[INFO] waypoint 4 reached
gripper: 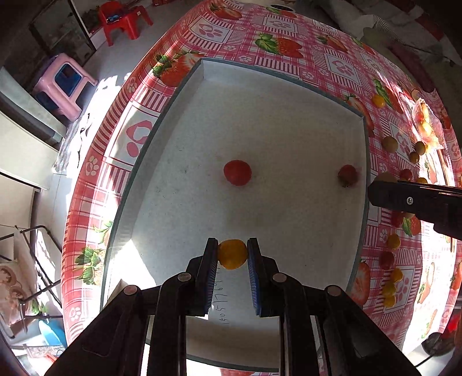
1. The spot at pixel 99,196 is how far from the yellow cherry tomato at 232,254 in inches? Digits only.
5.2
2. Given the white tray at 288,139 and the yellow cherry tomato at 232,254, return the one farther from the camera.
white tray
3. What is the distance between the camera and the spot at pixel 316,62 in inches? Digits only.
8.4
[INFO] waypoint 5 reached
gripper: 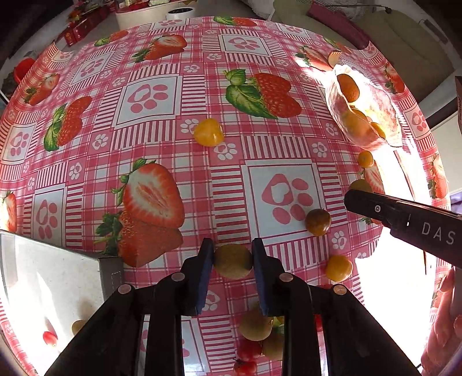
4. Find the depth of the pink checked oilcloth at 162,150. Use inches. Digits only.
5.5
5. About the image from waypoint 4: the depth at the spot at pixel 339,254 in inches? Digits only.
5.9
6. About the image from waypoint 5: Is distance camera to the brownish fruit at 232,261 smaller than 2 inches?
No.
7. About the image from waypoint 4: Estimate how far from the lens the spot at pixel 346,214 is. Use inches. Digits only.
6.2
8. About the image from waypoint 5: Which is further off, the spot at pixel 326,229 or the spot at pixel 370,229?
spot at pixel 370,229
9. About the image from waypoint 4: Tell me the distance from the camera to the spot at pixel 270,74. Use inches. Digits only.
6.3
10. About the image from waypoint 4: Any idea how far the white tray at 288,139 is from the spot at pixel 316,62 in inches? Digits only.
7.5
